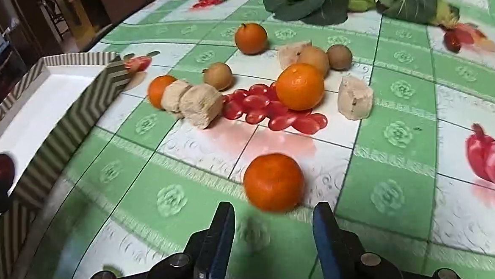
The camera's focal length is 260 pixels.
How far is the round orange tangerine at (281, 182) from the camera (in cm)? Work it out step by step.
True size ≈ 3.3 cm
Edge pixels: (242, 182), (305, 182)
Size in the image = 305 - 242 = 63 px
Distance from the camera = focal length × true size / size in the image = 260 × 3.3 / 63 = 13.6 cm
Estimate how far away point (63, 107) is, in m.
0.251
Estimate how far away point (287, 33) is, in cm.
26.8
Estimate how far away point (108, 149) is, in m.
0.198
